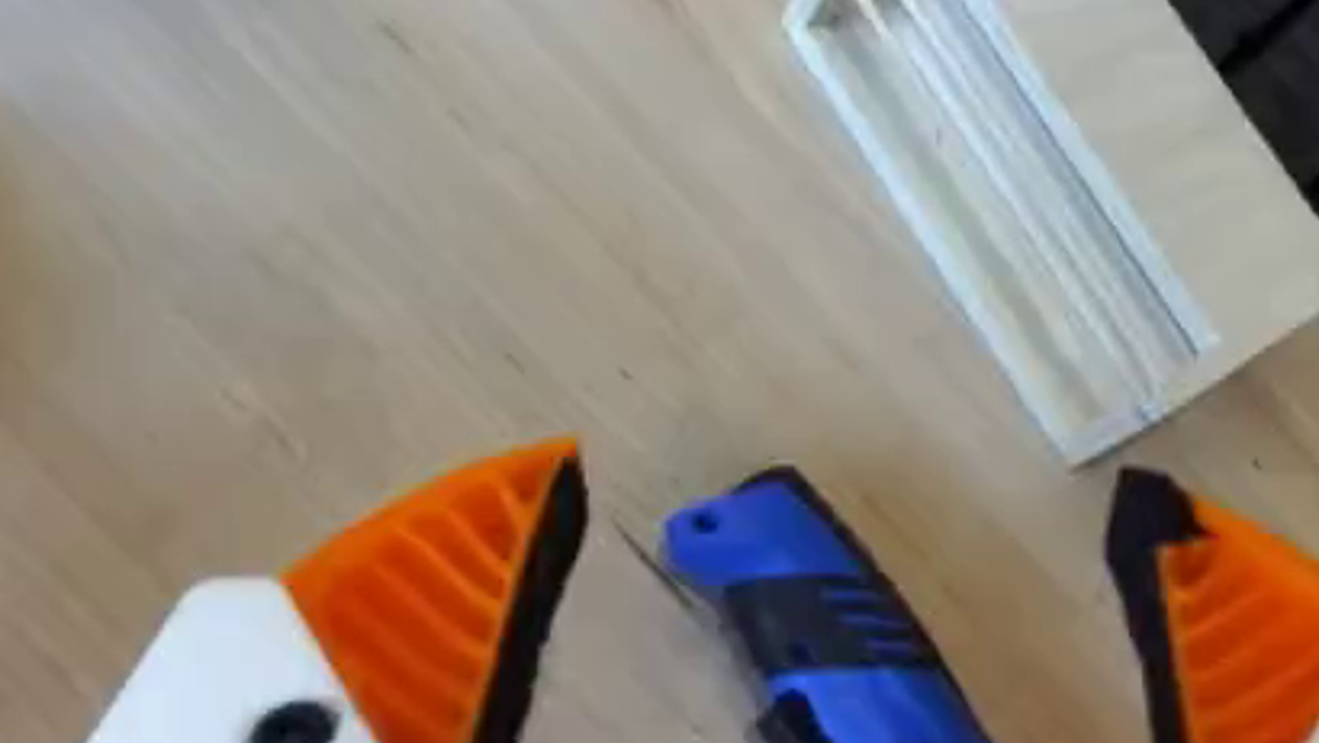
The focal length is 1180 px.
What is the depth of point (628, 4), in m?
0.389
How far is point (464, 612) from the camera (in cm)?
14.4
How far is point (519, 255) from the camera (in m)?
0.343
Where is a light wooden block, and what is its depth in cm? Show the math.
Pixel: (1134, 249)
Endpoints: (911, 228), (1190, 43)
Size in pixels = sqrt((1190 - 911)^2 + (228 - 43)^2) = 335 px
True size ≈ 11.7 cm
Depth = focal length * true size / size in pixels = 1180 * 11.7 / 335 = 41.2 cm
